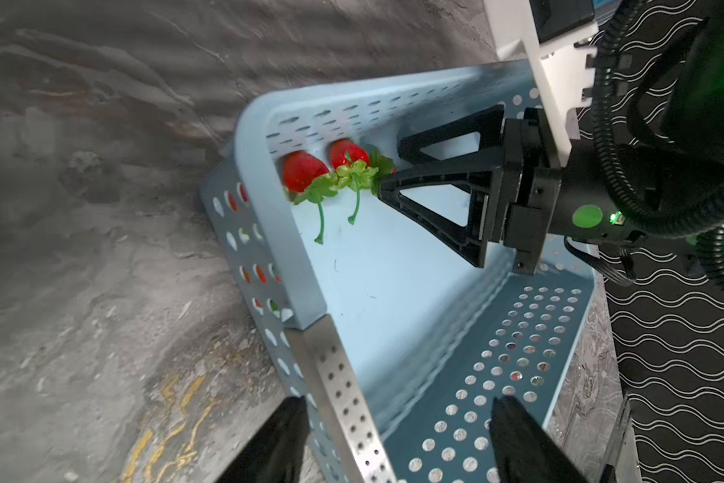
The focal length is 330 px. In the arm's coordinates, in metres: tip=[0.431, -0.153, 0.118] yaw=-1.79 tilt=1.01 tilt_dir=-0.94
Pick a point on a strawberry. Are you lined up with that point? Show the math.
Strawberry: at (309, 179)
Going straight down, the gripper lands at: (356, 404)
Gap right in the picture: about 0.013 m (as if seen from straight overhead; perspective puts the point's pixel left of the landing spot)
Gap up in the picture: about 0.093 m
Picture right, in the arm's axes = (cos(yaw), sin(yaw)) = (cos(-1.79), sin(-1.79)) = (-0.217, -0.976)
Picture up, in the arm's axes = (-sin(yaw), cos(yaw)) = (0.976, -0.217)
Move = gap right * picture right + gap up * picture up = 0.013 * (-0.217, -0.976) + 0.093 * (0.976, -0.217) = (0.088, -0.033) m
Goal = tip + move = (0.431, -0.153) + (0.088, -0.033) = (0.519, -0.186) m
Distance to move = sqrt(0.088^2 + (-0.033)^2) = 0.094 m
Lined up (within 0.02 m)? 0.094 >= 0.02, so no
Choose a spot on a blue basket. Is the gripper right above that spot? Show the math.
Blue basket: at (455, 334)
Going straight down, the gripper lands at: (356, 404)
Gap right in the picture: about 0.176 m
Gap up in the picture: about 0.009 m
Picture right, in the arm's axes = (cos(yaw), sin(yaw)) = (cos(-1.79), sin(-1.79)) = (-0.217, -0.976)
Picture up, in the arm's axes = (-sin(yaw), cos(yaw)) = (0.976, -0.217)
Move = gap right * picture right + gap up * picture up = 0.176 * (-0.217, -0.976) + 0.009 * (0.976, -0.217) = (-0.029, -0.174) m
Goal = tip + move = (0.431, -0.153) + (-0.029, -0.174) = (0.402, -0.327) m
Distance to move = sqrt((-0.029)^2 + (-0.174)^2) = 0.176 m
Lined up (within 0.02 m)? 0.176 >= 0.02, so no
